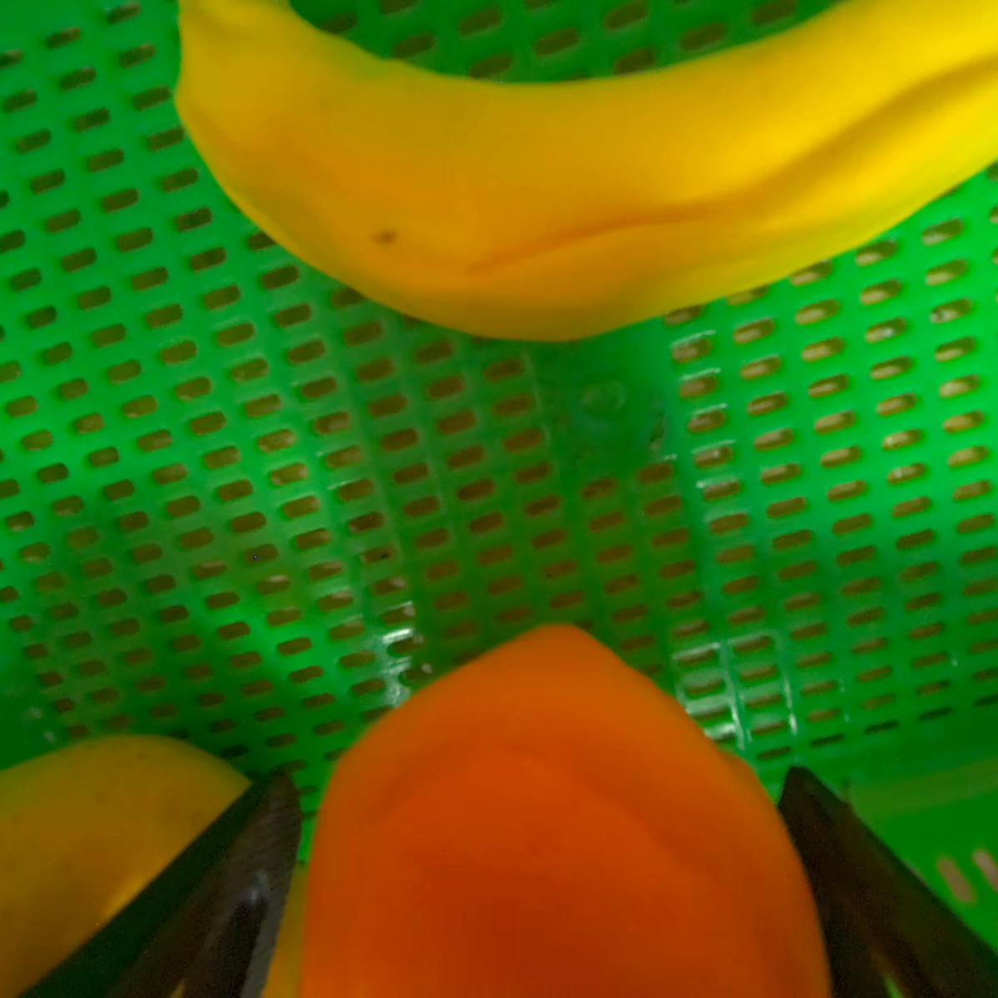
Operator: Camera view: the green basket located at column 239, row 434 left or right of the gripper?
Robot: Left for the green basket located at column 239, row 434.
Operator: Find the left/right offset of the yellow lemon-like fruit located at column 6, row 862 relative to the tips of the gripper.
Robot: Best guess: 0.094 m to the left.
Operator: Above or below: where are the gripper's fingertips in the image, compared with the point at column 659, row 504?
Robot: In the image, the gripper's fingertips are below the point at column 659, row 504.
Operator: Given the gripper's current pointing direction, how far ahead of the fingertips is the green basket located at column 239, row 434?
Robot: 0.047 m forward.
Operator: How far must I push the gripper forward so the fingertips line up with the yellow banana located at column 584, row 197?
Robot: Approx. 0.024 m.
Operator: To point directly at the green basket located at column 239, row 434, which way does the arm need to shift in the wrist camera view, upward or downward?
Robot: Up, as the camera sees it.
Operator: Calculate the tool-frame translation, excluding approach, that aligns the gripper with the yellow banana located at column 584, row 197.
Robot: Move 0.008 m to the right and 0.086 m up.
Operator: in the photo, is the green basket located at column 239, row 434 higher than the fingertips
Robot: Yes.
